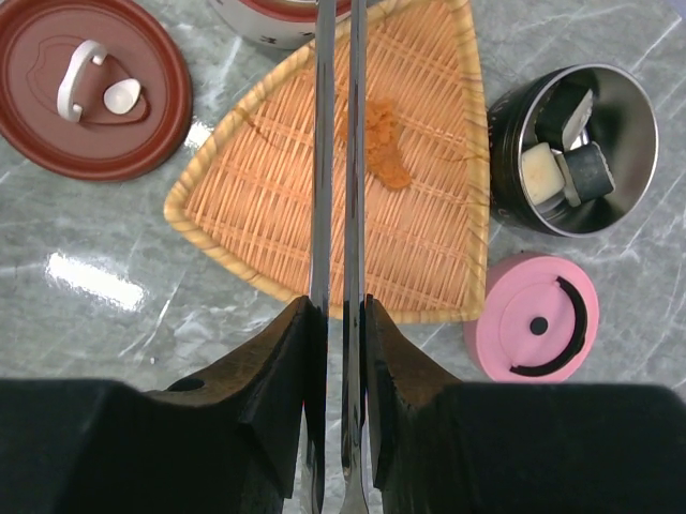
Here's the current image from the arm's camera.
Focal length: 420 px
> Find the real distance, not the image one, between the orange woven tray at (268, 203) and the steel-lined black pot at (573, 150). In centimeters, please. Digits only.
22.7
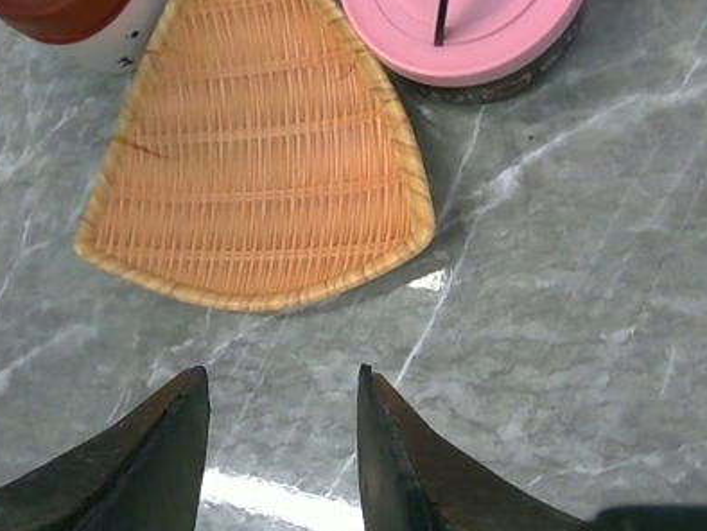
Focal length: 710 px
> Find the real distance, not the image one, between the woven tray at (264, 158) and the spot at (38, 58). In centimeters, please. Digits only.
21.3
